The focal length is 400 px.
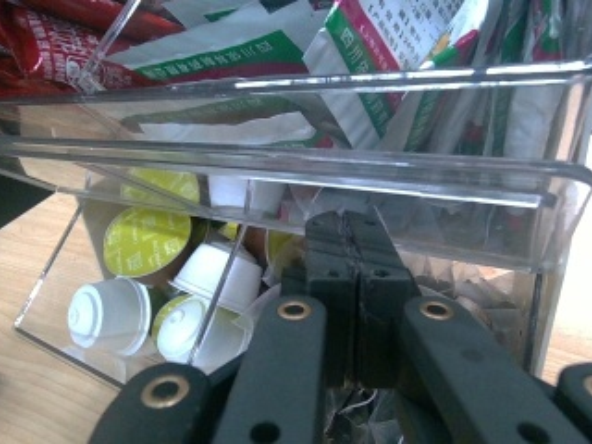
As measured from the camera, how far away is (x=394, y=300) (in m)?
0.08

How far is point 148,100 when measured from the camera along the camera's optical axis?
10.7 centimetres

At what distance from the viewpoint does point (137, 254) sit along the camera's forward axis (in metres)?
0.22

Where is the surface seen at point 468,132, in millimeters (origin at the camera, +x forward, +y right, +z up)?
(113, 49, 26)

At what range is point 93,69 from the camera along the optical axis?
5.00 inches

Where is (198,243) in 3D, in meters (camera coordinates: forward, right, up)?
(0.229, -0.055, -0.012)

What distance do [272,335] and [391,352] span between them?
28 mm

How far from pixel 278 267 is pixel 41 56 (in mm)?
138

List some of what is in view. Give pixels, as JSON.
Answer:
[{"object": "clear organizer", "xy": [431, 174]}]

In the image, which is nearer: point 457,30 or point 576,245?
point 457,30

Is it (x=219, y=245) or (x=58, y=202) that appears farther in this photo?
(x=58, y=202)

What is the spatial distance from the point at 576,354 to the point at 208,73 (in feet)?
0.81

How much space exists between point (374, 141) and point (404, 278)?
55mm

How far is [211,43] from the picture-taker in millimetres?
114

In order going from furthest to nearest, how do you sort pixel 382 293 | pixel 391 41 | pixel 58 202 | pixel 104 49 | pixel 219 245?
pixel 58 202
pixel 219 245
pixel 104 49
pixel 391 41
pixel 382 293

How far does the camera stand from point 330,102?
0.10m

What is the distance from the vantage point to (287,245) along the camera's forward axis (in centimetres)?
21.8

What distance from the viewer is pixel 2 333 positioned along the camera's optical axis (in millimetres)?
359
